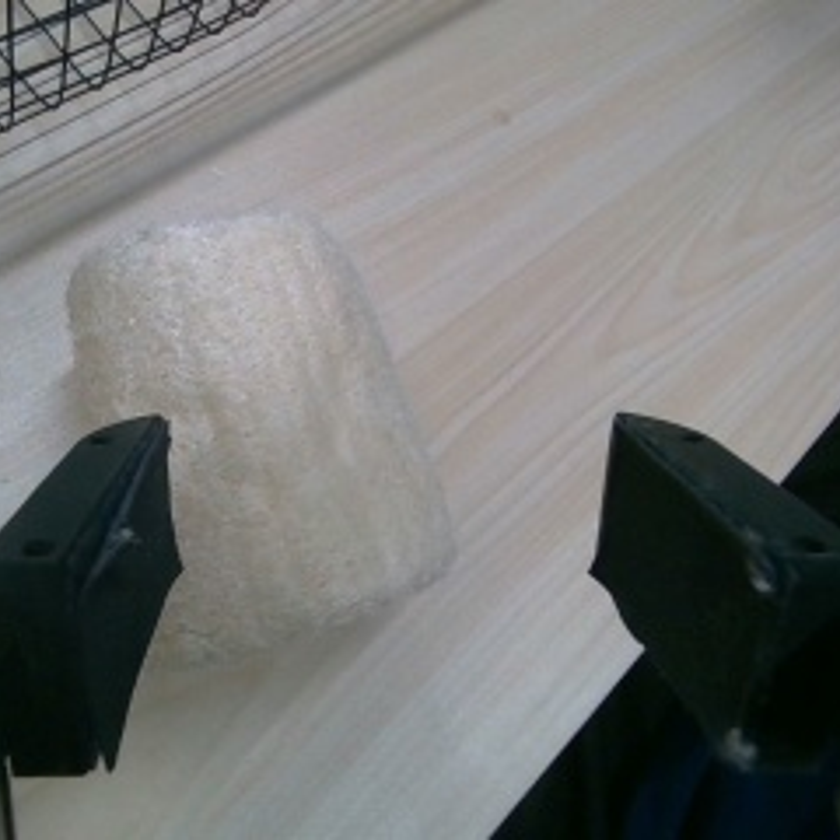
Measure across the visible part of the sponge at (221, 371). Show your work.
Physical span ≈ 7.6 cm
Edge pixels: (166, 226), (322, 635)
Apparent span = √((322 − 166)² + (635 − 226)²) = 438 px
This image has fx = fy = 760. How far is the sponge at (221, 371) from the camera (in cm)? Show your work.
Depth = focal length × physical span ÷ apparent span = 760 × 7.6 ÷ 438 = 13.2 cm
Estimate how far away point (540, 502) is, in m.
0.214
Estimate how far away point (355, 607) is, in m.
0.119
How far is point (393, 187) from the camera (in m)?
0.221
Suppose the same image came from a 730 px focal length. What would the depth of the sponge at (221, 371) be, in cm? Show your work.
Depth = focal length × physical span ÷ apparent span = 730 × 7.6 ÷ 438 = 12.7 cm
